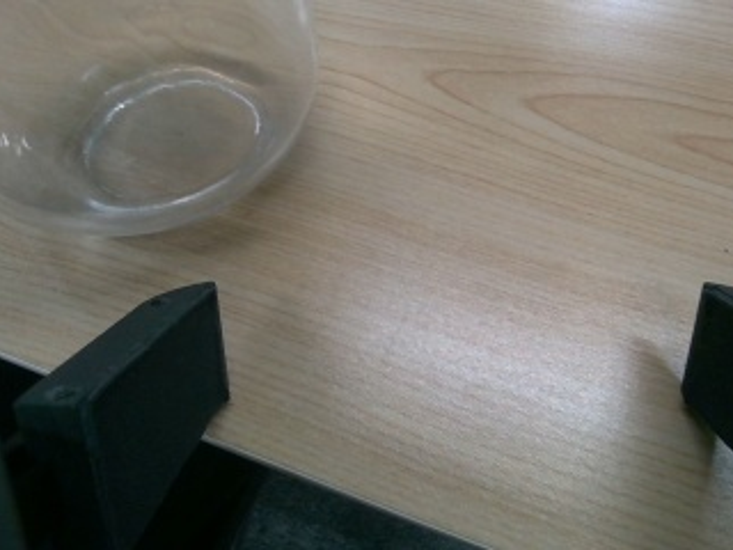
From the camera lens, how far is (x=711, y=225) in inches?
4.28

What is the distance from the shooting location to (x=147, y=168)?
5.09 inches

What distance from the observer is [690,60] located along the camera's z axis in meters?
0.134

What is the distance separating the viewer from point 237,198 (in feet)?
0.391

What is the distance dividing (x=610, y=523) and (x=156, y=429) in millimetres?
75

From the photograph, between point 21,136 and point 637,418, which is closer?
point 637,418

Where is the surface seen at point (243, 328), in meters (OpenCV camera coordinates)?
(-0.025, 0.011, 0.107)

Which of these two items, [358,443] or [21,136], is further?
[21,136]

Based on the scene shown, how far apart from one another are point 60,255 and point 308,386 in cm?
6.7

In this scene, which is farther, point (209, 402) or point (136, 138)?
point (136, 138)

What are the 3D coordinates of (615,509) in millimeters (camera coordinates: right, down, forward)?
(44, 42, 84)

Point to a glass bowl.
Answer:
(120, 108)

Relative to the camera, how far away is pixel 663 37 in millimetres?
139

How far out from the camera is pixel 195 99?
139 mm

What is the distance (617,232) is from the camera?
0.110 m

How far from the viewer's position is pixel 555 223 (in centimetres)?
11.3

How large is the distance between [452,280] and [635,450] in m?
0.048
